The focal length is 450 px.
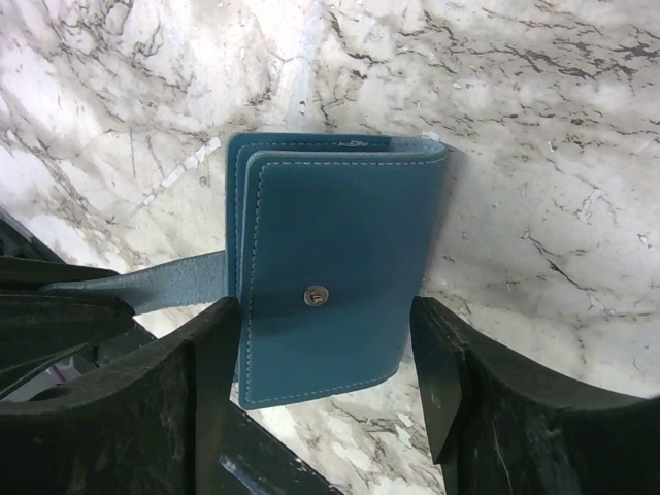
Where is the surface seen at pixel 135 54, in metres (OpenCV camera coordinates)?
(-0.107, -0.106, 0.249)

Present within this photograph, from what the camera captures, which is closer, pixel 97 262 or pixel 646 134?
pixel 646 134

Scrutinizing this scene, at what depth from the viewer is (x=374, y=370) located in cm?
18.7

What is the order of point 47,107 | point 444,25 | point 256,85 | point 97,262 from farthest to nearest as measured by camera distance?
point 97,262 > point 47,107 > point 256,85 > point 444,25

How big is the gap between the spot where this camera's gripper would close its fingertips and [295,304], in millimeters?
14

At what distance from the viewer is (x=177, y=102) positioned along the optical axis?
24.1 cm

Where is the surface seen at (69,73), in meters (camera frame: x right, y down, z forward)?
(-0.168, -0.112, 0.294)

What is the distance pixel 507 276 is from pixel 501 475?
0.11 meters

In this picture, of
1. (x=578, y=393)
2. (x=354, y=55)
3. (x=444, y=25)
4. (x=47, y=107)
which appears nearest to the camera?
(x=578, y=393)

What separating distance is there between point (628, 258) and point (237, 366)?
0.14 m

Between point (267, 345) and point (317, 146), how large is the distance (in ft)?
0.24

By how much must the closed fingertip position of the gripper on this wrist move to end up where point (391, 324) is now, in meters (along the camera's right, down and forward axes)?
(0.025, 0.011, 0.029)

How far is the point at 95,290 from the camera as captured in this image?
139 millimetres

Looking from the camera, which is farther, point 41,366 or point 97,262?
point 97,262

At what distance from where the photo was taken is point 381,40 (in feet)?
0.54

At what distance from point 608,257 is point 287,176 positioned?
0.352 feet

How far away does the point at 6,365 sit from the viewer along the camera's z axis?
13.7 centimetres

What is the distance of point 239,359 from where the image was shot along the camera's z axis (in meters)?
0.16

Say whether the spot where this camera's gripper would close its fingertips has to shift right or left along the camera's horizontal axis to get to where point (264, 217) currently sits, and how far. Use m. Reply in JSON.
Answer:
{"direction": "left", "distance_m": 0.020}

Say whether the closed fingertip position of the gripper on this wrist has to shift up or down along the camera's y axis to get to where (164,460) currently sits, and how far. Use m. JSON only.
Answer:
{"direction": "down", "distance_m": 0.021}

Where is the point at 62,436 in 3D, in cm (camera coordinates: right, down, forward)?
(-3.3, 2.3, 5.5)

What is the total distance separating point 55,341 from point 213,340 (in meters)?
0.06

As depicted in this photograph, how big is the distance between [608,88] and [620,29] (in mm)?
16

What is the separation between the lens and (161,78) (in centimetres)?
24.3

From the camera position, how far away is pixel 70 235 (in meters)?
0.37

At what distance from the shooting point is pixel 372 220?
0.15 m

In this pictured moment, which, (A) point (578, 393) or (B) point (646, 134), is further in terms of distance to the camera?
(B) point (646, 134)
